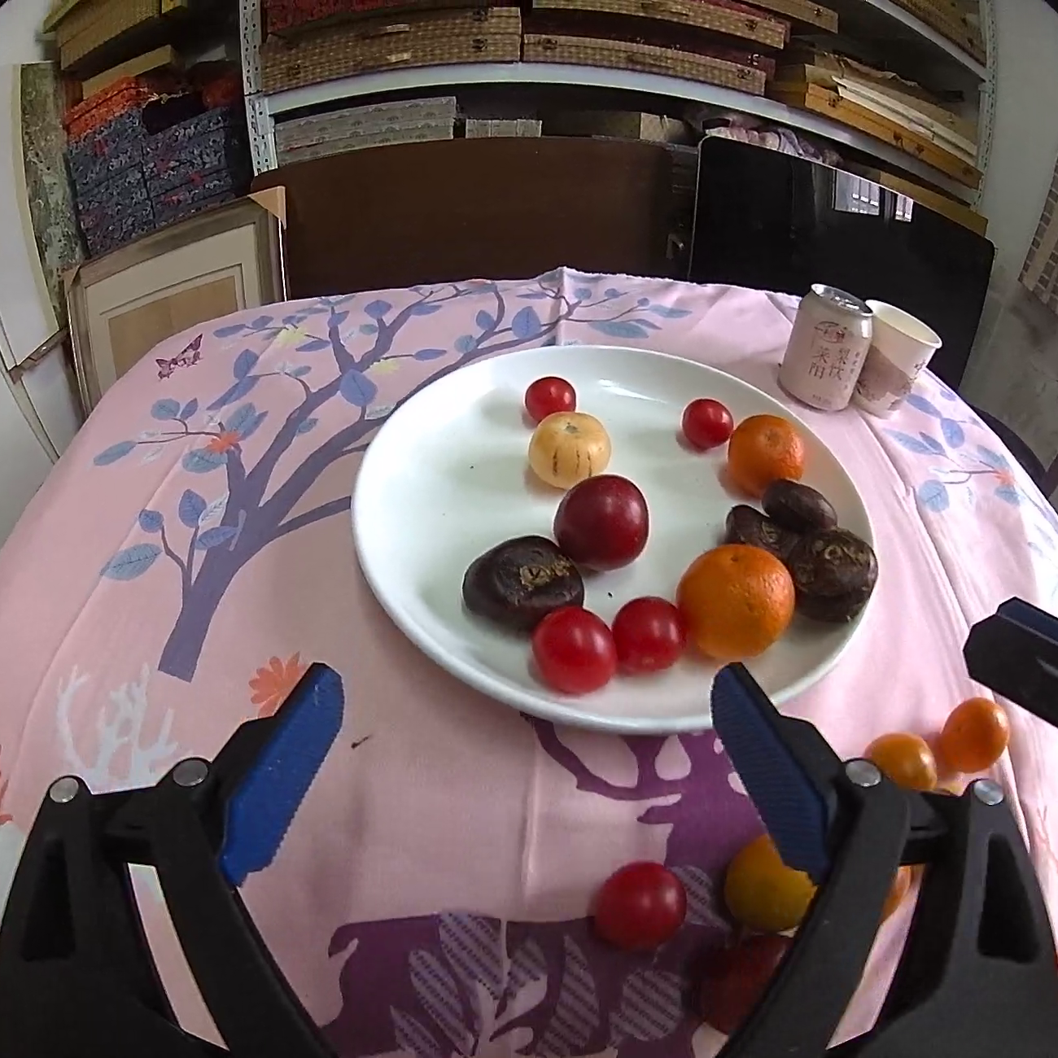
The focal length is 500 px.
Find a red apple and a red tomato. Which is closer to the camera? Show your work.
Red apple: pixel (603, 519), depth ≈ 19.9 cm
Red tomato: pixel (575, 659), depth ≈ 16.7 cm
Depths: 16.7 < 19.9
Closer to the camera: red tomato
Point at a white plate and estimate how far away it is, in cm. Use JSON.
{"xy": [444, 487], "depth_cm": 25.8}
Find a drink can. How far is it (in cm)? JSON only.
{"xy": [828, 343], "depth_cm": 30.1}
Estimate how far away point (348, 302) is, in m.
0.442
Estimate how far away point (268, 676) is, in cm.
18.9
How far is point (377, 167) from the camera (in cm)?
78.5
